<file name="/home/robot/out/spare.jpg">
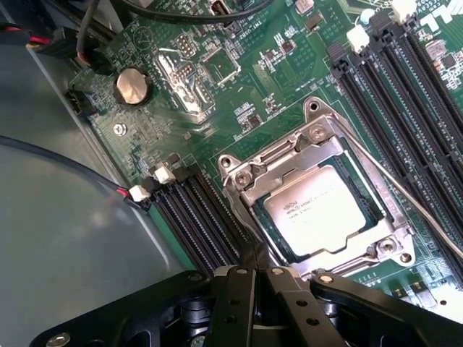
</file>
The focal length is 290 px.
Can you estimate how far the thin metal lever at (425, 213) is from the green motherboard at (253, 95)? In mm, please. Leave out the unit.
107
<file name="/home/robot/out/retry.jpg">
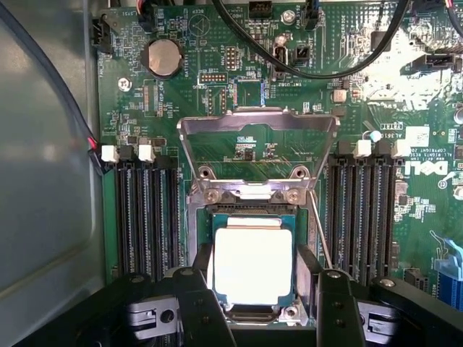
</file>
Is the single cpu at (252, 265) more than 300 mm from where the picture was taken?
no
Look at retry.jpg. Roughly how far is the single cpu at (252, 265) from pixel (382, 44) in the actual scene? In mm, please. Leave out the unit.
134
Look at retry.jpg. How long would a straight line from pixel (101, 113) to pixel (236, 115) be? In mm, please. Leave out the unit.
106
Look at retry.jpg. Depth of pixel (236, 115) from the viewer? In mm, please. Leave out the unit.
102
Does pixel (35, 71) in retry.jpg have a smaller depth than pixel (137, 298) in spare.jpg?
no
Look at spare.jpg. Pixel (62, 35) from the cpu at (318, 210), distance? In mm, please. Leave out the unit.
156
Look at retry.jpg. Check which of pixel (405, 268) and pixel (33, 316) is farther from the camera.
pixel (405, 268)
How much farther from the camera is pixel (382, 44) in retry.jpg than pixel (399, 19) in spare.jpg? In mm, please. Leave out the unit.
30
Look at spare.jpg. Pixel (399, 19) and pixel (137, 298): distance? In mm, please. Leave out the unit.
148
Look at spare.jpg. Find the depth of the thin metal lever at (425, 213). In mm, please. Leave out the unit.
142
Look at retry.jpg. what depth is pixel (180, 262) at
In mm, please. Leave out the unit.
173
